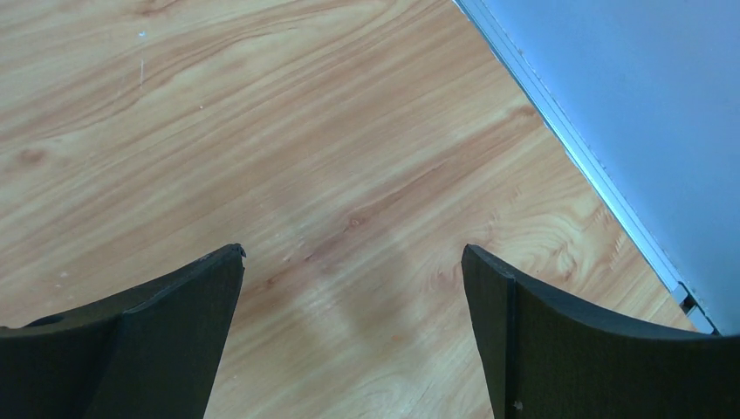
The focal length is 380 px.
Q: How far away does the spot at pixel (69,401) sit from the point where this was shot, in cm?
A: I'd estimate 6.4 centimeters.
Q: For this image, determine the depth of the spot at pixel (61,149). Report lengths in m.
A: It's about 0.181 meters away.
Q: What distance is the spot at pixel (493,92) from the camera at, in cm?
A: The spot at pixel (493,92) sits about 24.5 centimeters away.
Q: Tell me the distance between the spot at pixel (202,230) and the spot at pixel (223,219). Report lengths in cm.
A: I get 1.2 centimeters.
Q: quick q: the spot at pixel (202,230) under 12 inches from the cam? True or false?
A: True
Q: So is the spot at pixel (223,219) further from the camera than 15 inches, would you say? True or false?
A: False
